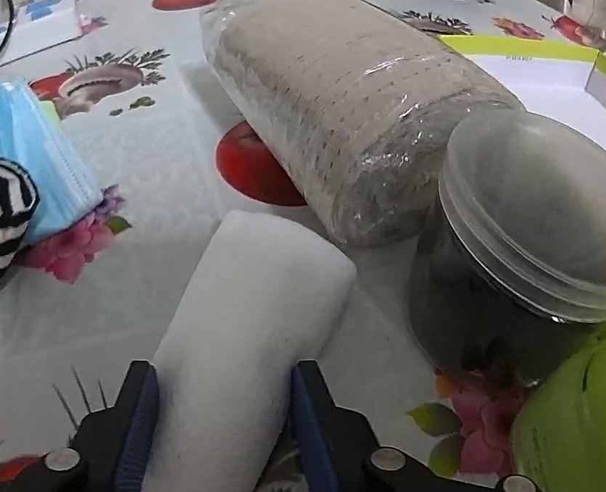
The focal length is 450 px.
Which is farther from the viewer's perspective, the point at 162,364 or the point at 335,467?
the point at 162,364

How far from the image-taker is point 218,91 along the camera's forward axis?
0.769ft

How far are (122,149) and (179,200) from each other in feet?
0.165

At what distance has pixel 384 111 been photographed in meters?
0.124

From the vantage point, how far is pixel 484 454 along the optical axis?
0.118 meters

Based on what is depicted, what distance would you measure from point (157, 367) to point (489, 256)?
0.303 ft

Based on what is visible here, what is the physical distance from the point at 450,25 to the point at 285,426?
331 mm

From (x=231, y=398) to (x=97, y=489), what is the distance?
48 millimetres

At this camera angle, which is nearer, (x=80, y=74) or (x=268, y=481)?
(x=268, y=481)

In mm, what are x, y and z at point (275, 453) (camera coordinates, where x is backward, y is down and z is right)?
(-118, 59, -6)

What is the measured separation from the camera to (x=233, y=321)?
0.119 m

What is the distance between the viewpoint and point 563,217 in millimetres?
100

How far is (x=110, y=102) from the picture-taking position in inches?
8.98

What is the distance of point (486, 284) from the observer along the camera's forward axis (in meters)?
0.102

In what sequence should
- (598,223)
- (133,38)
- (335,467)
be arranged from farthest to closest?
(133,38), (598,223), (335,467)

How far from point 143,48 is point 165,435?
265 mm

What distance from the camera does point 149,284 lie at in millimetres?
151

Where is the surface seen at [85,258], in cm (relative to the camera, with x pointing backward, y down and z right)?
(-15.7, 0.4, -8.3)

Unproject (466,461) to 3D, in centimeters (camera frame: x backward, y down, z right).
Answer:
(-11.7, 6.3, 5.2)

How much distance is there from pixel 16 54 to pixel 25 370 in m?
0.286

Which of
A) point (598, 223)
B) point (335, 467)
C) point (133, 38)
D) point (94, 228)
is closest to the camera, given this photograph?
point (335, 467)

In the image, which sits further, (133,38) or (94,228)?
(133,38)

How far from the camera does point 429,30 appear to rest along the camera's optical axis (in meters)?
0.309
